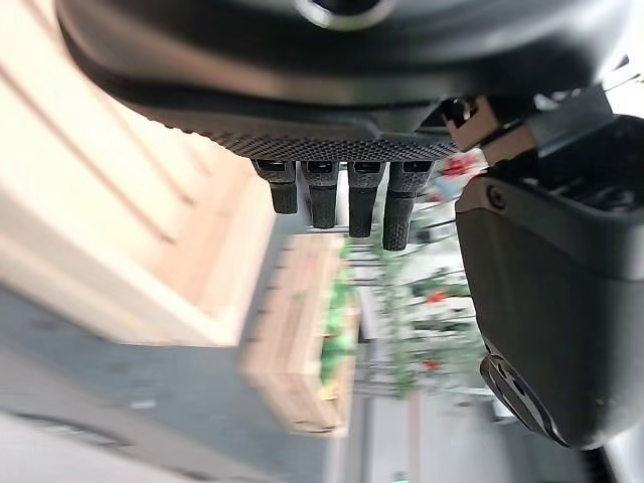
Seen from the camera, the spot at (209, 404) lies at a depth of 46 cm.
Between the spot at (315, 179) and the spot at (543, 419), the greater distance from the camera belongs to the spot at (315, 179).
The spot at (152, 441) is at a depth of 37 cm.
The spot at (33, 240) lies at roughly 18 cm from the camera.
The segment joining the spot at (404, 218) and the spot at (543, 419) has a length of 10 cm.
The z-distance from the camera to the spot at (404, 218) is 16 cm.
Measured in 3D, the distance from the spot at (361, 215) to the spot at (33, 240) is 20 cm.
